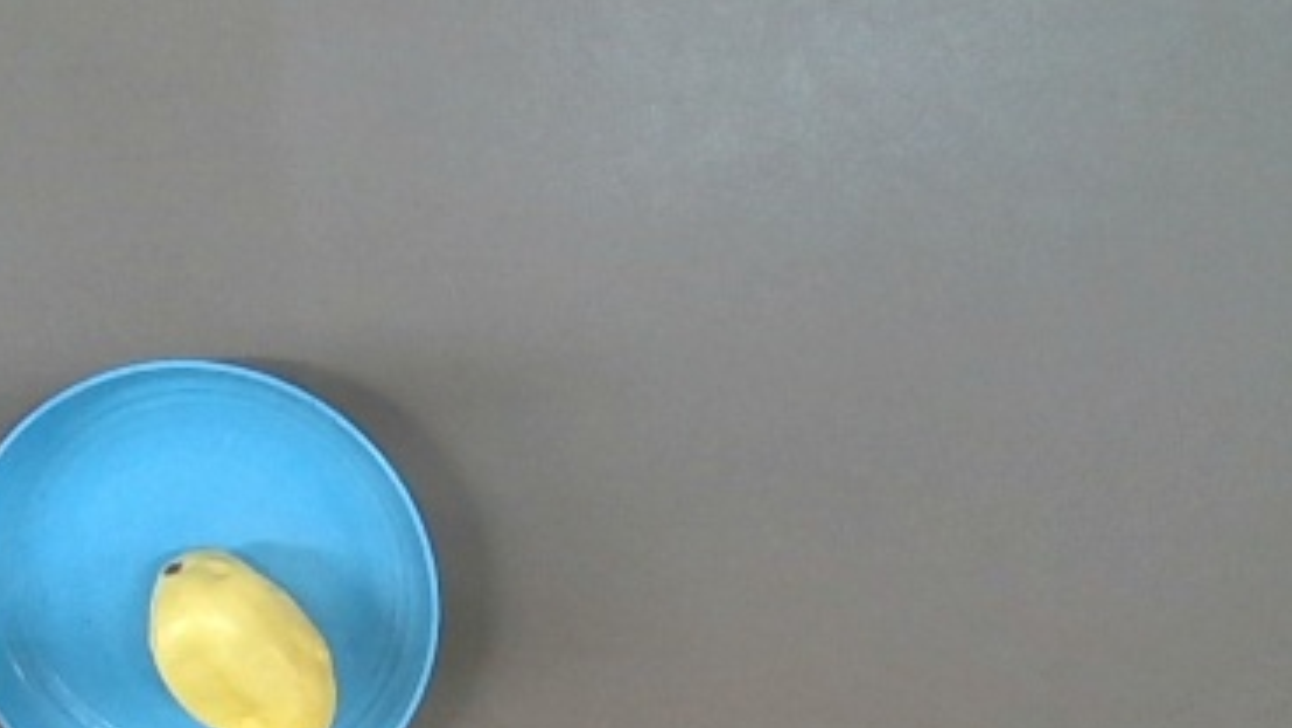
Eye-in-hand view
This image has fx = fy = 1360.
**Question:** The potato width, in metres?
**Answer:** 0.059 m

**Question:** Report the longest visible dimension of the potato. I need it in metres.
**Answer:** close to 0.085 m

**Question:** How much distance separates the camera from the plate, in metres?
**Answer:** Roughly 0.565 m from the viewpoint.

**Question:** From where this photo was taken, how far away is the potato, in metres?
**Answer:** Around 0.515 m.

